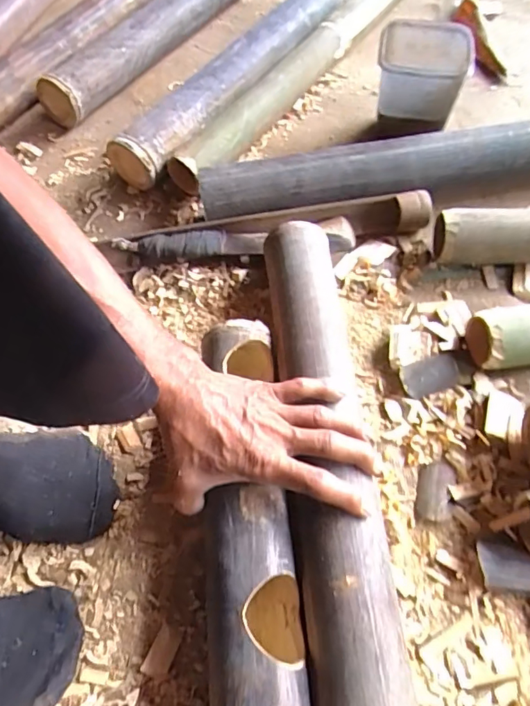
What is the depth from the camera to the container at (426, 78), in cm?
60.8
